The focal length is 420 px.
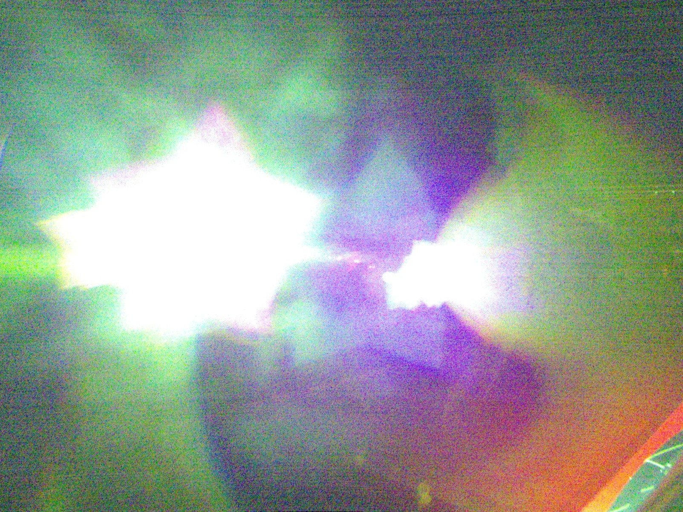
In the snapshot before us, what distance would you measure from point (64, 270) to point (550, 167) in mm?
41911

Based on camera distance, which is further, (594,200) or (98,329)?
(594,200)

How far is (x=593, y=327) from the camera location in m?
9.05

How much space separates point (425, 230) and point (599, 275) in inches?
669

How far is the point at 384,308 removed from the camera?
11.2m

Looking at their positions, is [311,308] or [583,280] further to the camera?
[583,280]

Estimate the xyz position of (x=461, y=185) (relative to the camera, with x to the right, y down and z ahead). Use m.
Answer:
(11.25, -6.35, 40.49)

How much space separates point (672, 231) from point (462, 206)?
1725 cm

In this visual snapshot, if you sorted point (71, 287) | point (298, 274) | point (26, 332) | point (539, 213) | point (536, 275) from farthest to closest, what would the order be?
point (539, 213)
point (536, 275)
point (298, 274)
point (71, 287)
point (26, 332)

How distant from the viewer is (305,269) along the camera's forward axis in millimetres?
13283

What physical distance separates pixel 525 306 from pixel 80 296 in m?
11.5

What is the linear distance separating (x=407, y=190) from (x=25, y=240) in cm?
3246

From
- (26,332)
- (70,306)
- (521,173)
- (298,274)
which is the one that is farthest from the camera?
(521,173)

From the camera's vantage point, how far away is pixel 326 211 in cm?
4288

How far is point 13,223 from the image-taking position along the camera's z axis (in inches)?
1281

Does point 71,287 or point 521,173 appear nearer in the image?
point 71,287

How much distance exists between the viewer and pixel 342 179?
4326 centimetres

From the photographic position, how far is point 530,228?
37.7 meters

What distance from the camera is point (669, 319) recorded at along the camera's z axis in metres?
10.4

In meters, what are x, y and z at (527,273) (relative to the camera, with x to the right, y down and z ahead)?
(10.23, 0.92, 23.96)

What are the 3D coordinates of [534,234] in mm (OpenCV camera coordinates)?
(15871, -1767, 35929)

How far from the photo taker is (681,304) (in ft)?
45.4

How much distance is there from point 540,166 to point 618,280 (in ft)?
61.8
